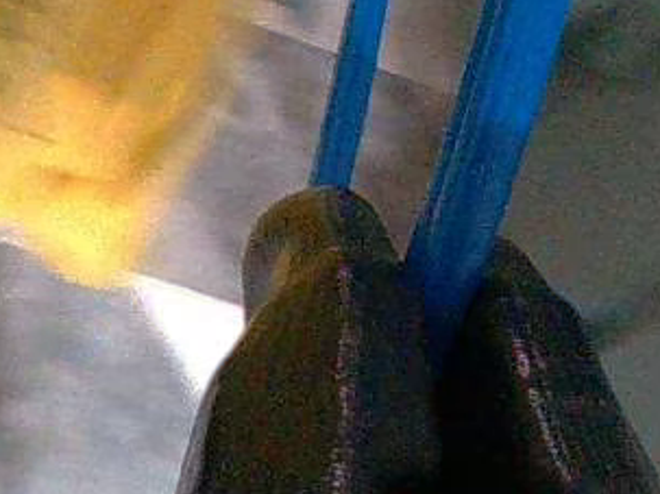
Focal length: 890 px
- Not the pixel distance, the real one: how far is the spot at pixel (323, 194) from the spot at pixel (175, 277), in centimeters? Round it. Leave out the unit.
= 70
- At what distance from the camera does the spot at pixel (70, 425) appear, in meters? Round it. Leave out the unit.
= 0.71
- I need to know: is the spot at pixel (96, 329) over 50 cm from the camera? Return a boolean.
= True
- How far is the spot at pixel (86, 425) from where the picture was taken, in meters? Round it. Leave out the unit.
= 0.72
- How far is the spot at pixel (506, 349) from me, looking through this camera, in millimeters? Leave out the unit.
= 70
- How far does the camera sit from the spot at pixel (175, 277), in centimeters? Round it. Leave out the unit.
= 77
